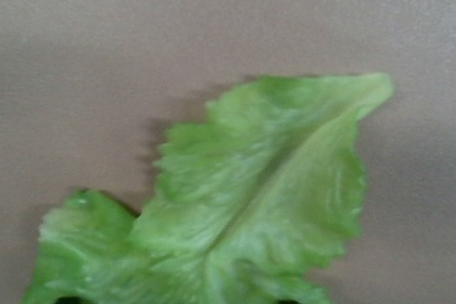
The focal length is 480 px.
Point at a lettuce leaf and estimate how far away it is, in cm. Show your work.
Location: (256, 202)
Opposite edges: (38, 258), (333, 258)
Apparent size = 333 - 38 = 295 px
Real size: about 9.2 cm
Distance = focal length * real size / apparent size = 480 * 9.2 / 295 = 15.0 cm
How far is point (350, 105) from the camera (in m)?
0.148
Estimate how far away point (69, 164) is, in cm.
15.7
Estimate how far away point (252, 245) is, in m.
0.144
